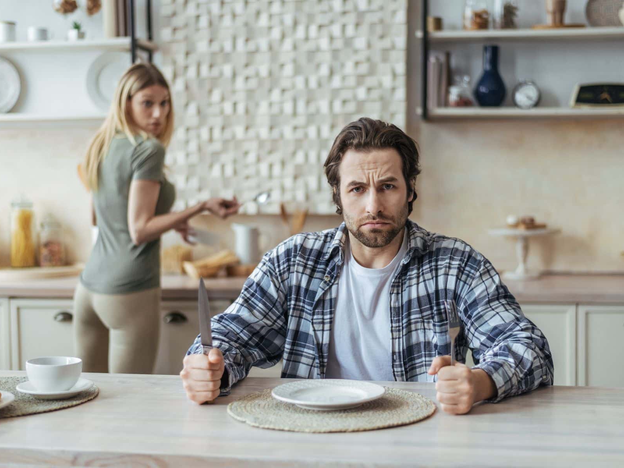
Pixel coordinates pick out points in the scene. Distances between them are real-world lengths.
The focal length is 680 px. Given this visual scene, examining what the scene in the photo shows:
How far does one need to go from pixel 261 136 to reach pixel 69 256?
117cm

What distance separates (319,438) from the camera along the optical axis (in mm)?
1094

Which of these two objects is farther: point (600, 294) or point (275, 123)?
point (275, 123)

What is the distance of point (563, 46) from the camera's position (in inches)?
121

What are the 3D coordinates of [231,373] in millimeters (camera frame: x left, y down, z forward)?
(165, 285, 1394)

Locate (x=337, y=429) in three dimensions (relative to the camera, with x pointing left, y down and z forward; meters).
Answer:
(-0.04, 0.32, 1.12)

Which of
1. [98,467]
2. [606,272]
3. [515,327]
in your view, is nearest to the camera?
[98,467]

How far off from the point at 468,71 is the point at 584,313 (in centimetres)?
122

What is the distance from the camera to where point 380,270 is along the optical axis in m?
1.71

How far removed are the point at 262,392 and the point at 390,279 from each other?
0.50 metres

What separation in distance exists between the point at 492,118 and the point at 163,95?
1507 mm

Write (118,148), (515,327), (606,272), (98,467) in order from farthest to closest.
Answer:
(606,272) → (118,148) → (515,327) → (98,467)

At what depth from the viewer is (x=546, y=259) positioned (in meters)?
3.16

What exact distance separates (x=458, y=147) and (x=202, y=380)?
7.25 feet

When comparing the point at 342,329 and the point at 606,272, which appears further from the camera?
the point at 606,272

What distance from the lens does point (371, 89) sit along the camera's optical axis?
3139mm

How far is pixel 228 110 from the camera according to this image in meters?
3.25

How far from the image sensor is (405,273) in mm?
1686

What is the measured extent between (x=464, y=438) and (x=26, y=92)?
10.1 ft

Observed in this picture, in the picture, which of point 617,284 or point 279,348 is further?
point 617,284

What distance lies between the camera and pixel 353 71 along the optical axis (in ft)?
10.3

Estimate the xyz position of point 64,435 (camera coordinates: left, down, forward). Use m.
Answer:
(0.40, 0.33, 1.12)

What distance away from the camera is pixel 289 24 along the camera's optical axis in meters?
3.19
